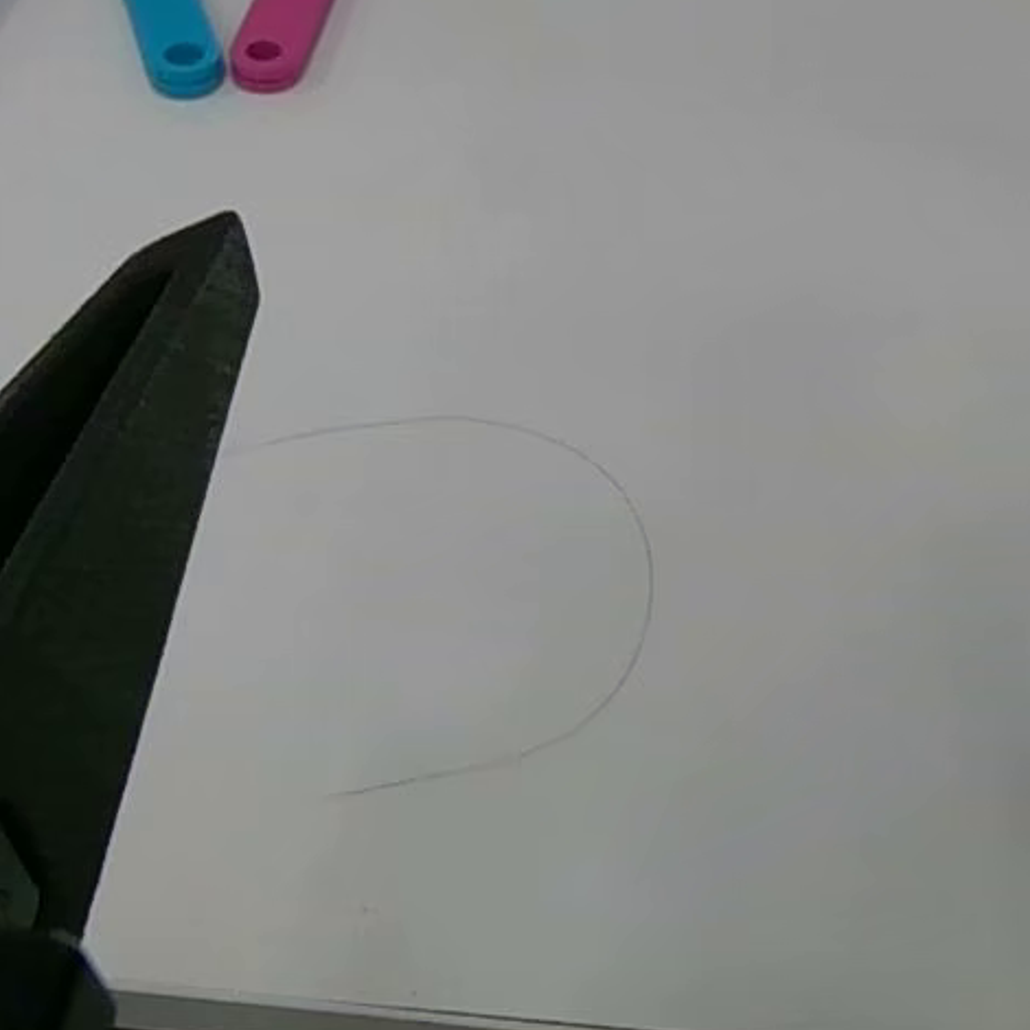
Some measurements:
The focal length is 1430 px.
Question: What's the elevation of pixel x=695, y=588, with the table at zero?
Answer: 0 cm

